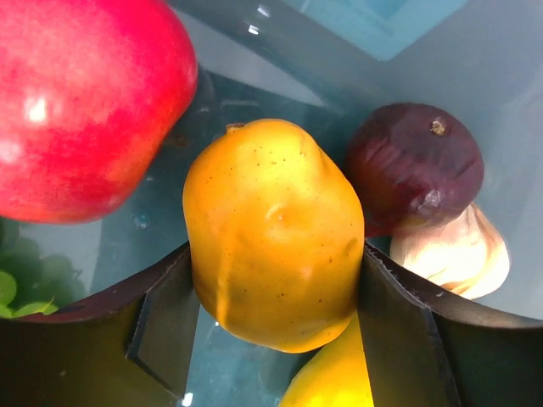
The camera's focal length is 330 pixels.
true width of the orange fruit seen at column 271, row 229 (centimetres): 5.8
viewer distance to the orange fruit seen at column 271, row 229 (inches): 3.8
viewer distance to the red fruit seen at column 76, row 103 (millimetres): 76
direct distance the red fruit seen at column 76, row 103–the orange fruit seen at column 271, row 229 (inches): 2.3
